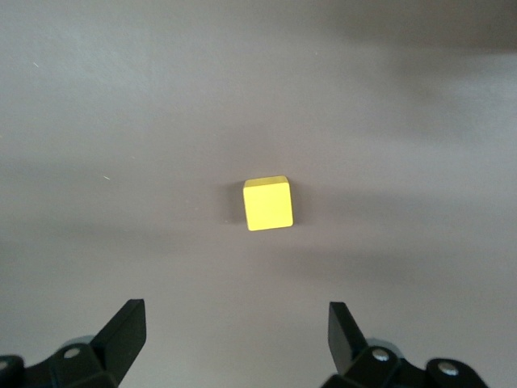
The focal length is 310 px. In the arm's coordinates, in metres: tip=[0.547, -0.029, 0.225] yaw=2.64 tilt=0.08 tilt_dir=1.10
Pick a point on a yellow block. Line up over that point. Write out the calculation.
Yellow block: at (267, 204)
Where the gripper would land: (248, 218)
Offset right in the picture: about 0.021 m
Offset up in the picture: about 0.016 m
Picture right, in the arm's axes = (cos(yaw), sin(yaw)) = (cos(2.64), sin(2.64)) = (-0.877, 0.481)
Picture up, in the arm's axes = (-sin(yaw), cos(yaw)) = (-0.481, -0.877)
Move = offset right * picture right + offset up * picture up = 0.021 * (-0.877, 0.481) + 0.016 * (-0.481, -0.877) = (-0.026, -0.004) m
Target = tip + move = (0.547, -0.029) + (-0.026, -0.004) = (0.521, -0.033) m
Length of the move = sqrt((-0.026)^2 + (-0.004)^2) = 0.026 m
Already lined up (within 0.02 m)? 0.026 >= 0.02, so no
